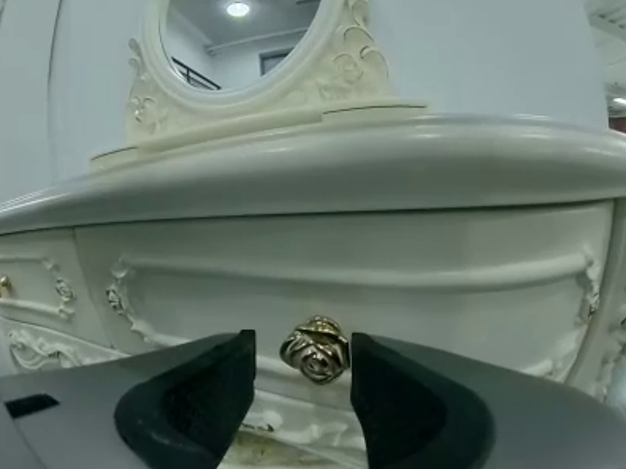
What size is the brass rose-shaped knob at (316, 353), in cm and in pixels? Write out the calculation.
Real size ~ 2.0 cm
Edge pixels: (301, 372), (339, 326)
Size in pixels = sqrt((339 - 301)**2 + (372 - 326)**2) = 60 px
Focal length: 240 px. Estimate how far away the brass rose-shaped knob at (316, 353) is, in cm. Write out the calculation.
Depth = focal length * real size / size in pixels = 240 * 2.0 / 60 = 8.0 cm
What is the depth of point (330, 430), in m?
0.121
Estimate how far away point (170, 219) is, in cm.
10.0
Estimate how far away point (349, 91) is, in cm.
42.8
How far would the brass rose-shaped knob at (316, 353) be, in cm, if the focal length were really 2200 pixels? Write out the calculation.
Depth = focal length * real size / size in pixels = 2200 * 2.0 / 60 = 73.3 cm
